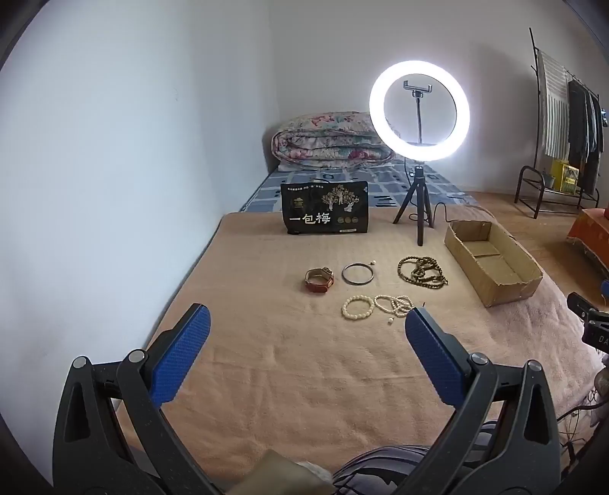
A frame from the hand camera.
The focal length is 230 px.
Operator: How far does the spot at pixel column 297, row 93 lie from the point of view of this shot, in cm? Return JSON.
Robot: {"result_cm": 149.5}
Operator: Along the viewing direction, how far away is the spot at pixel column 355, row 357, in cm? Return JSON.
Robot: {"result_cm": 32.6}
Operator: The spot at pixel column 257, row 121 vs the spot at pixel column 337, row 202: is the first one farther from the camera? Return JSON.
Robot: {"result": true}
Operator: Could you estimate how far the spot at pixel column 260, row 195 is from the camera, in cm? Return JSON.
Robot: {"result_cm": 104.9}
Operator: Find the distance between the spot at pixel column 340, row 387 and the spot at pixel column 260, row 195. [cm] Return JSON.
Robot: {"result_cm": 91.1}
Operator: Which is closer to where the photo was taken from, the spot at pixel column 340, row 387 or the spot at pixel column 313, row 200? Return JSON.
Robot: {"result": "spot at pixel column 340, row 387"}
